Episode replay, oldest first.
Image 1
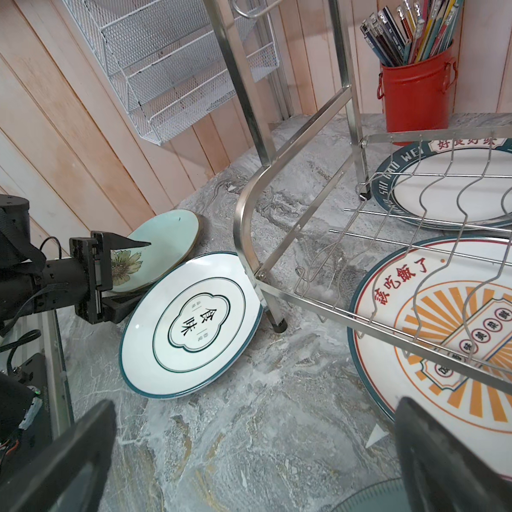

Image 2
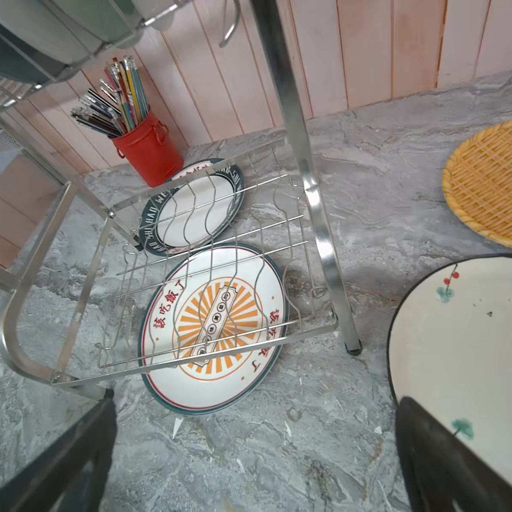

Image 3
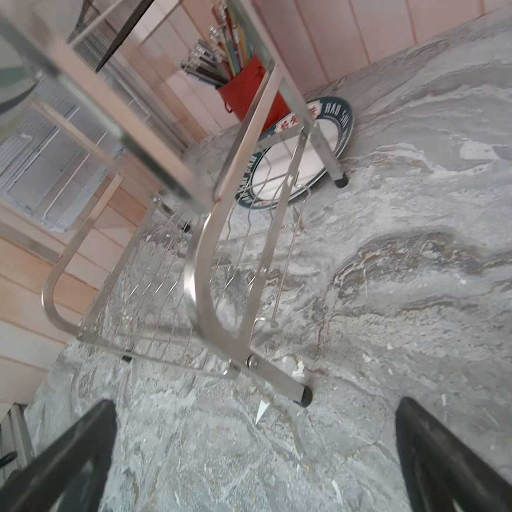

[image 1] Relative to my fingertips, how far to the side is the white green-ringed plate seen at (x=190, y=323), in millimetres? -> 79 to the left
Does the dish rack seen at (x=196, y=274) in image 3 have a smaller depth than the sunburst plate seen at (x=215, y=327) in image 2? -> yes
